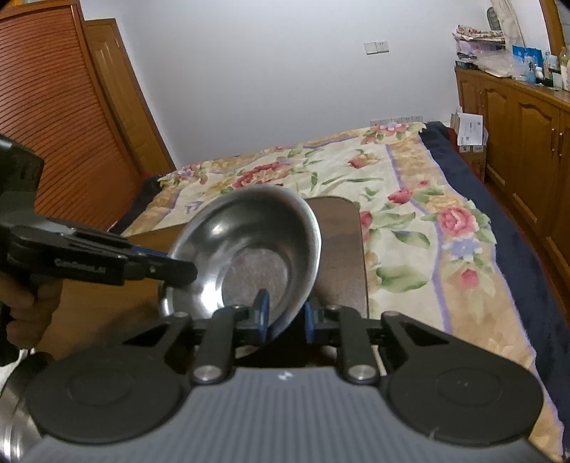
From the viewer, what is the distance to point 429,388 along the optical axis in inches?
1.70

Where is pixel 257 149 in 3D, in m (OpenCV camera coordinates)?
(-0.253, -0.723, 2.157)

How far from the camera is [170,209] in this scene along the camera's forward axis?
1148 millimetres

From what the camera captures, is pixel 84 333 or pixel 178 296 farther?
pixel 84 333

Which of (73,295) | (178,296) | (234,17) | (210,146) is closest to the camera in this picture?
(178,296)

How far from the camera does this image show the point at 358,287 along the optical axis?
18.8 cm

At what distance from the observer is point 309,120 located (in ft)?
6.319

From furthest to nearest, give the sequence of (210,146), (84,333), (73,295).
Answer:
(210,146), (73,295), (84,333)

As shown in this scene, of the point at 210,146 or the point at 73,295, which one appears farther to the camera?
the point at 210,146

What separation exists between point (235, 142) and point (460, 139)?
69.80 inches

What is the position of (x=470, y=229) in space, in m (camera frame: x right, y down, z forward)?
(0.450, -0.011, 0.536)

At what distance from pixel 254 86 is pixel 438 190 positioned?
5.463 ft

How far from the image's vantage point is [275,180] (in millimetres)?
1070

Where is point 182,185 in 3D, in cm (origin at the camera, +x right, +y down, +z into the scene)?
(-55.0, -25.7, 129.8)

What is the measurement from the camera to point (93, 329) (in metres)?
0.233

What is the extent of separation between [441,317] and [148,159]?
2.359 m

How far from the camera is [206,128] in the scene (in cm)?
210.3

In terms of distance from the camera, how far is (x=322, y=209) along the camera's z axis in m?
0.282

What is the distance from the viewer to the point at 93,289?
12.00 inches

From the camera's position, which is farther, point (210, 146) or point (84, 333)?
point (210, 146)

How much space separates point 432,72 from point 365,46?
53.9cm

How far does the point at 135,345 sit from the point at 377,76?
2.076 meters

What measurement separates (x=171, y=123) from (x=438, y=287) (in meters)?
2.421
